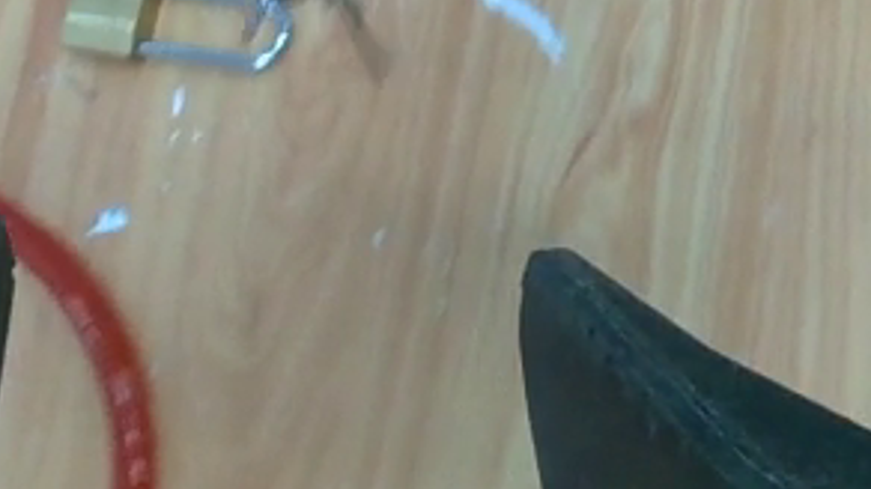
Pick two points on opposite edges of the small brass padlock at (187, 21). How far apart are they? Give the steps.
Real size ~ 7.1 cm
Edge pixels: (71, 2), (291, 38)
Size in pixels = sqrt((291 - 71)**2 + (38 - 2)**2) = 223 px
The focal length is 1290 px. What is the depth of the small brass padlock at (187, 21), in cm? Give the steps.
Depth = focal length * real size / size in pixels = 1290 * 7.1 / 223 = 41.1 cm
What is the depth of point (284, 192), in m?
0.373
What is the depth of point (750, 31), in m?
0.334
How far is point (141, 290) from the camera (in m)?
0.382
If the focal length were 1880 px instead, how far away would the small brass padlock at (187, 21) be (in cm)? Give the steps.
Depth = focal length * real size / size in pixels = 1880 * 7.1 / 223 = 59.9 cm
